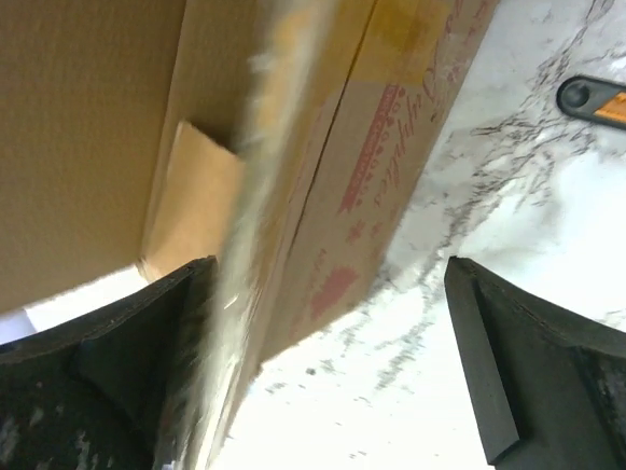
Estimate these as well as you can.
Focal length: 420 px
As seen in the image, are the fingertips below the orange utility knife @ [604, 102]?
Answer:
yes
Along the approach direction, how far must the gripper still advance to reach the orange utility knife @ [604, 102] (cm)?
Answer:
12.5 cm
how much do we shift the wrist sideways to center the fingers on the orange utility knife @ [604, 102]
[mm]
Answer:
right: 156 mm
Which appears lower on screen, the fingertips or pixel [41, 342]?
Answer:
pixel [41, 342]
